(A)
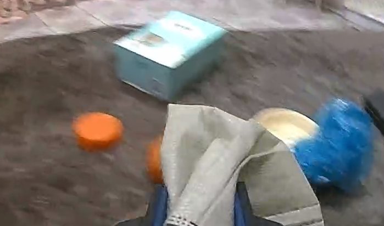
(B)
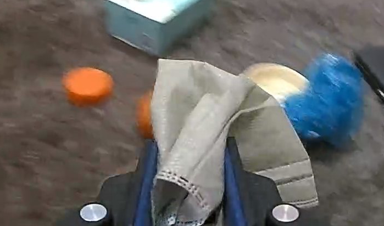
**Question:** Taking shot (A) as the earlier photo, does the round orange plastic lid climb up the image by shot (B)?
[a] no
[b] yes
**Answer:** b

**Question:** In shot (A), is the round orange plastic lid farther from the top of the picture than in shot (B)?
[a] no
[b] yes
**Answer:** b

